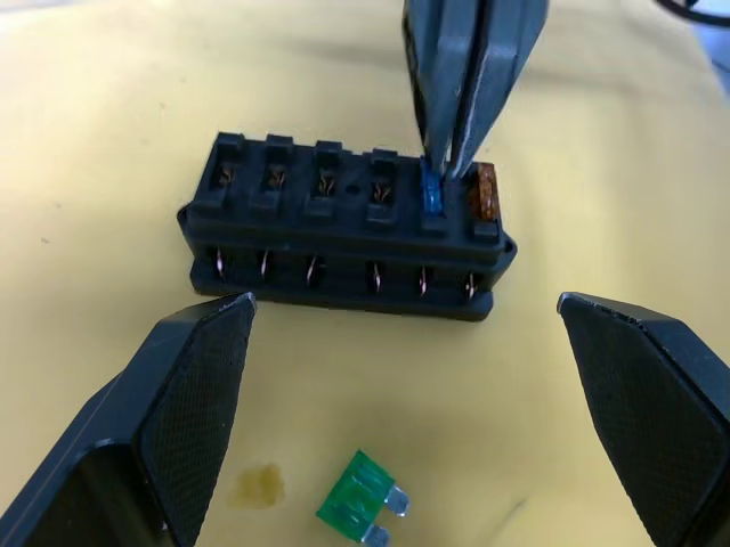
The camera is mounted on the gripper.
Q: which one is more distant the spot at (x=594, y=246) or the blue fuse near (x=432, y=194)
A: The spot at (x=594, y=246).
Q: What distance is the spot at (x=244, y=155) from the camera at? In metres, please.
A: 0.143 m.
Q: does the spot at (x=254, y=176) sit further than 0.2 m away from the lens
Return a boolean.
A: False
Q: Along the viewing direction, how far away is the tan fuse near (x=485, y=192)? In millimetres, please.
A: 137 mm.
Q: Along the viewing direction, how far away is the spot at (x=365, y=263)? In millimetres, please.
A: 139 mm.
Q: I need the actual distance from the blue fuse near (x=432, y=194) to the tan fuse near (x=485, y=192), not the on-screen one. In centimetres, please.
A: 1.7 cm.
